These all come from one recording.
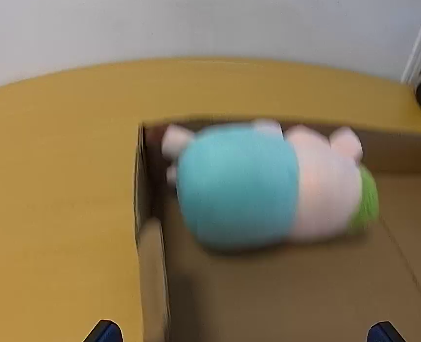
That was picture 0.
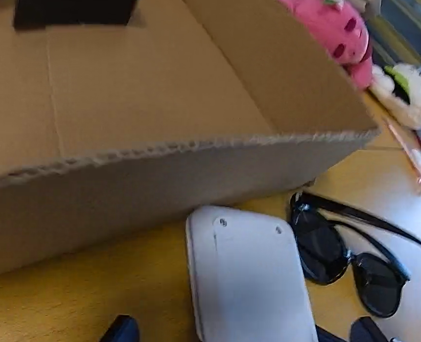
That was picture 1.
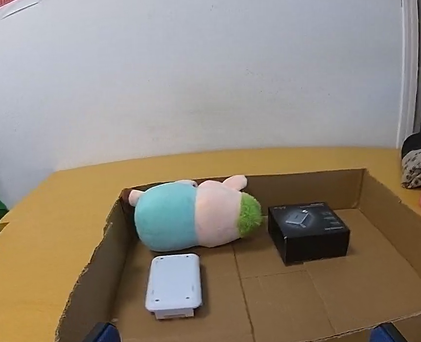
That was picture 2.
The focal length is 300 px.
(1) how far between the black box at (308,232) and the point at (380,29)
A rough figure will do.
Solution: 36 in
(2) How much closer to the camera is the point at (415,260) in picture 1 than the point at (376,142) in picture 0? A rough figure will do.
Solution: 3 in
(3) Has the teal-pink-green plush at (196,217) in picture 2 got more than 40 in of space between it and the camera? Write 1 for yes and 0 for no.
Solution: 0
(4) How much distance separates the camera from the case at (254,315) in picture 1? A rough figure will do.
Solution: 5 in
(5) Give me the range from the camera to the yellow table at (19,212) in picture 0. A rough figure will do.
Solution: 12 in
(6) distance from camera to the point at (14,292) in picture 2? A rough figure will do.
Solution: 15 in
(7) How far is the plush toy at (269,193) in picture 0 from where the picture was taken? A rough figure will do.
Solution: 9 in
